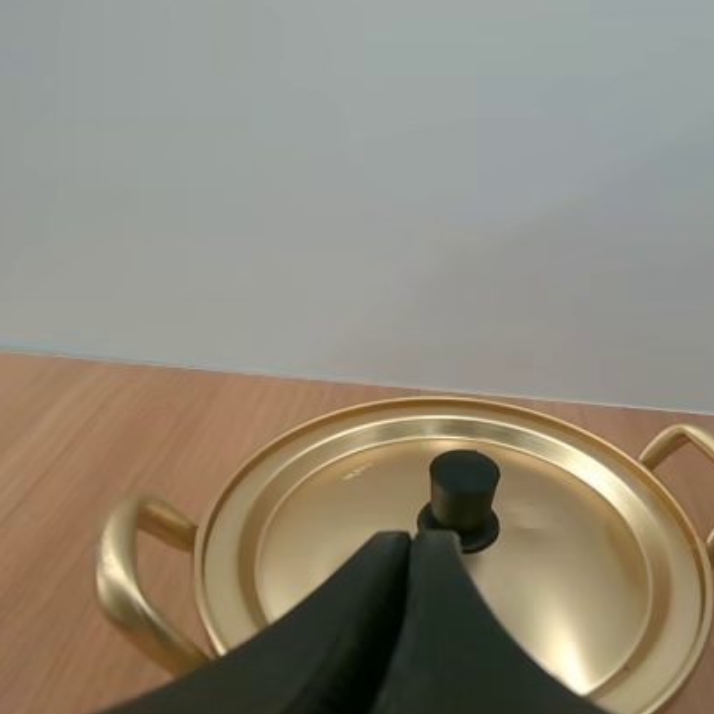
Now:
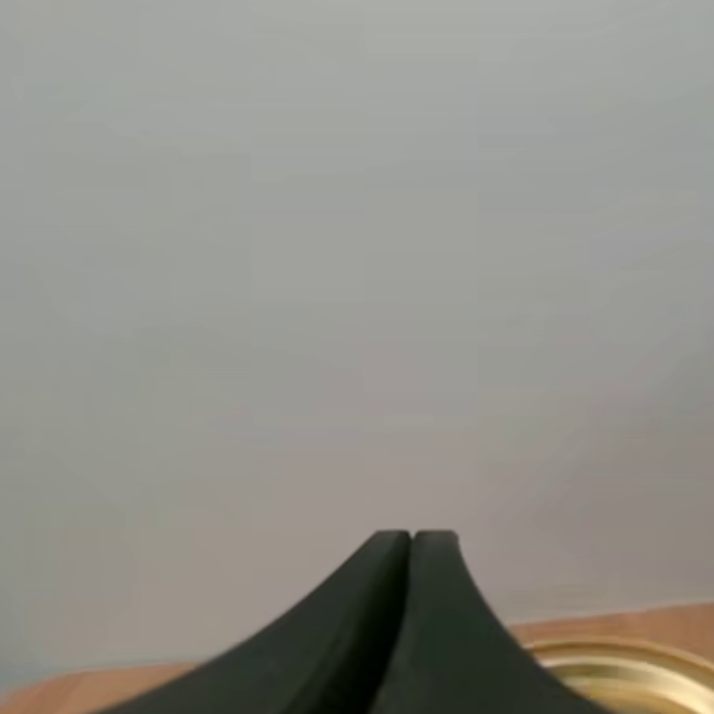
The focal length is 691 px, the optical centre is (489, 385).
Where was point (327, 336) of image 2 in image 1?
[272, 18]
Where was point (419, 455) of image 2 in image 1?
[355, 188]
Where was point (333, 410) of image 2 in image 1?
[265, 113]
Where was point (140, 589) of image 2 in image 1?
[18, 272]
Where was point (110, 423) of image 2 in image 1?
out of view
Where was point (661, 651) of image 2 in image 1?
[569, 427]
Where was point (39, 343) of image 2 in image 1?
out of view
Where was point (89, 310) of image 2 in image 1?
out of view
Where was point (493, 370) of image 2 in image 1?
[457, 109]
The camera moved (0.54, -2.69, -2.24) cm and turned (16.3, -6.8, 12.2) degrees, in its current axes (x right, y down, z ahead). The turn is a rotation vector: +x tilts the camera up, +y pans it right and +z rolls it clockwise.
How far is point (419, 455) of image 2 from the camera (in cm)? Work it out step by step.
Match in image 1: (355, 188)
Lens distortion: small
Corrected for the turn = (355, 188) rotated by (-16.3, 6.8, -12.2) degrees = (425, 412)
Parallax in y = 412 − 455 = -43 px
Pixels from centre = 412 − 385 = 27 px
Depth = (focal length × move down − pixels from centre × move ahead) / parallax = (691 × (-2.69) − 27 × (-2.24)) / (-43) = (-1858.79 − (-60.48)) / (-43) = -1798.31 / (-43) = 41.8 cm
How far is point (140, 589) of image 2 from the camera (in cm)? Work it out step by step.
Match in image 1: (18, 272)
Lens distortion: too large to triangulate
Estimated depth ≈ 44.1 cm
